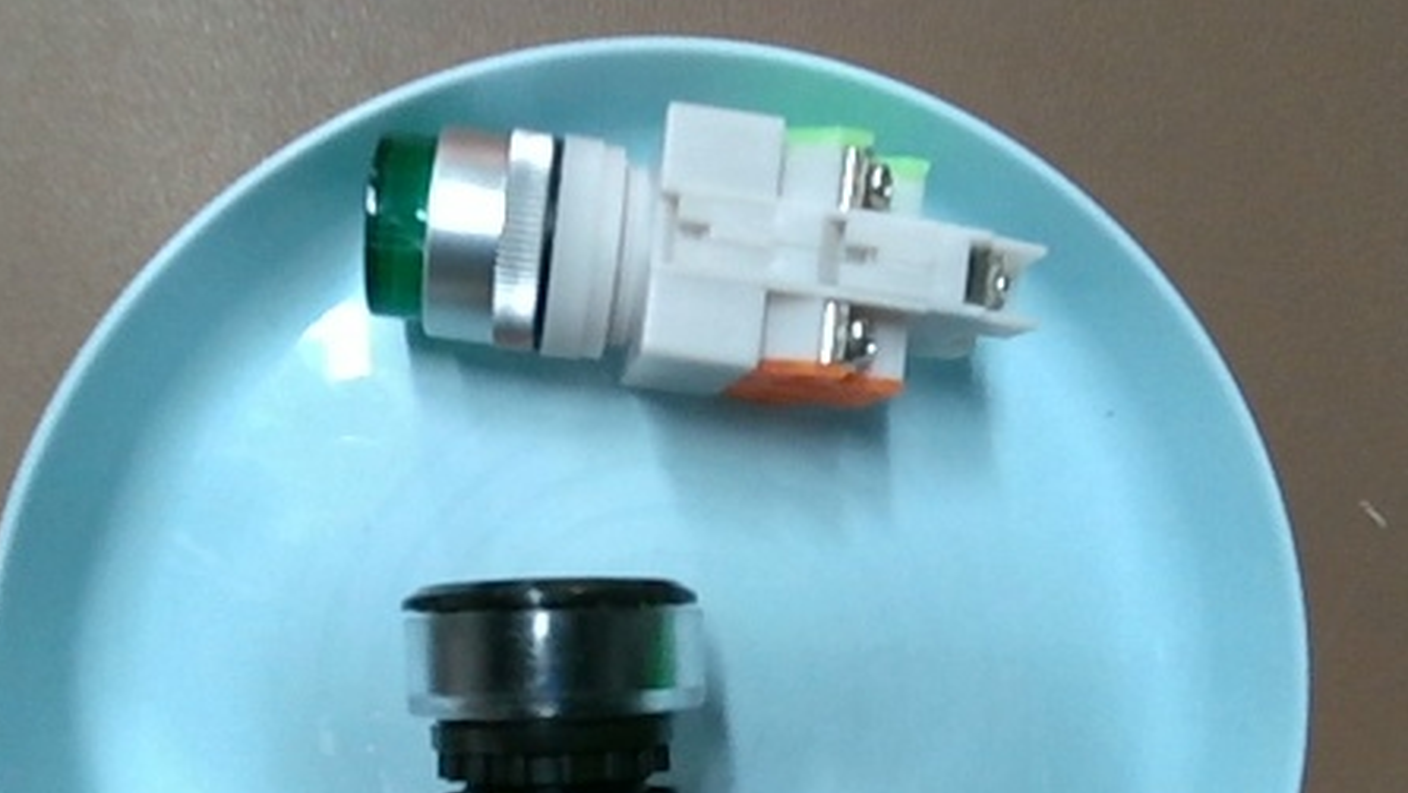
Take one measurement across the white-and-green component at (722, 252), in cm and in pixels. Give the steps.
Real size ≈ 8.0 cm
Opposite edges: (367, 210), (1013, 288)
Size in the image = √((1013 − 367)² + (288 − 210)²) = 651 px
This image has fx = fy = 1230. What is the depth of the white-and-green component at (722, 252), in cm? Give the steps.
Distance from the camera = focal length × real size / size in the image = 1230 × 8.0 / 651 = 15.1 cm
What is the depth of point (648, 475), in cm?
17.7
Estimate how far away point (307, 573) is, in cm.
17.1
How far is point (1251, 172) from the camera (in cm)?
18.7
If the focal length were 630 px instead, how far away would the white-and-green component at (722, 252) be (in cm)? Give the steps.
Distance from the camera = focal length × real size / size in the image = 630 × 8.0 / 651 = 7.7 cm
